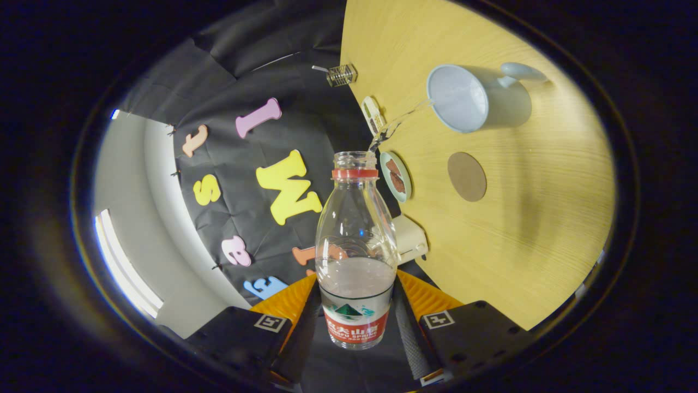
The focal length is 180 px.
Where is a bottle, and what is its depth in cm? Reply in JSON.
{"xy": [357, 255], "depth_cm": 10.1}
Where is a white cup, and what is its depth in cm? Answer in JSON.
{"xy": [481, 99], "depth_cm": 8.1}
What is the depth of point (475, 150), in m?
0.220
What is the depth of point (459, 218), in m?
0.345
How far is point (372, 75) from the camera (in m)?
0.407
